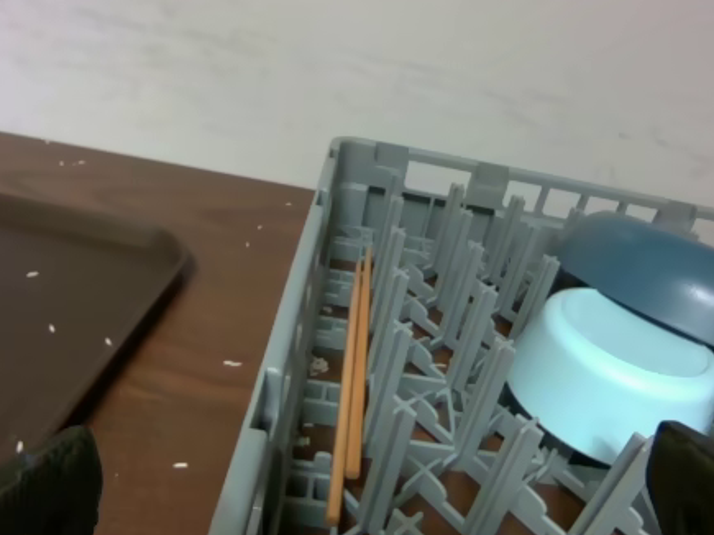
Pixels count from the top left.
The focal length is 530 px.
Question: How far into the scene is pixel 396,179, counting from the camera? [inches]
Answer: About 19.3 inches.

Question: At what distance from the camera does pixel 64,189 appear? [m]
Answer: I'd say 0.515 meters.

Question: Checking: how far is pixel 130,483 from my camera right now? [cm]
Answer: 26.5 centimeters.

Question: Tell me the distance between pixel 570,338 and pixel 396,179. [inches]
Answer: Around 10.2 inches, point to point.

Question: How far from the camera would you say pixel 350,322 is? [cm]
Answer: Looks like 37.2 centimeters.

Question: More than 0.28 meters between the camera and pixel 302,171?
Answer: yes

